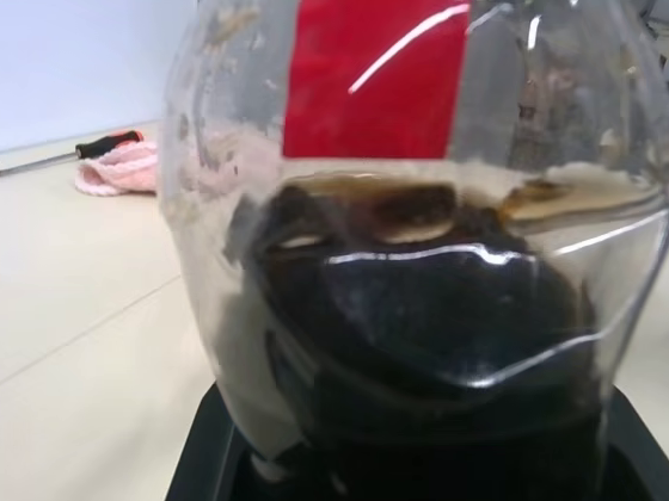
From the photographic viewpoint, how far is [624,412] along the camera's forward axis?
0.216ft

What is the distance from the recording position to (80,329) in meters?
0.29

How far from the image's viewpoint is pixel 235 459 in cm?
6.9

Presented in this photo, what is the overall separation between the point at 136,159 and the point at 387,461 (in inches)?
21.02

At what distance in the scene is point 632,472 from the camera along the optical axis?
6.4 cm

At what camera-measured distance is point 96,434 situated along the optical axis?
0.22 m

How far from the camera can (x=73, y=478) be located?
0.653 feet

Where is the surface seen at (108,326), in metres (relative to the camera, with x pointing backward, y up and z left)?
(-0.293, -0.047, 0.139)

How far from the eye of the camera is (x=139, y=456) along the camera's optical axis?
8.29 inches

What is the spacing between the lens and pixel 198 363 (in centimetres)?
26.9

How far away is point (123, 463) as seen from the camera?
207 millimetres

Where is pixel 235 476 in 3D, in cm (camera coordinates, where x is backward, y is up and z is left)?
(-6.8, -3.3, 1.4)

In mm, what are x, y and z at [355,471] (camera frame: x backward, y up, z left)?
(-70, -33, -3)
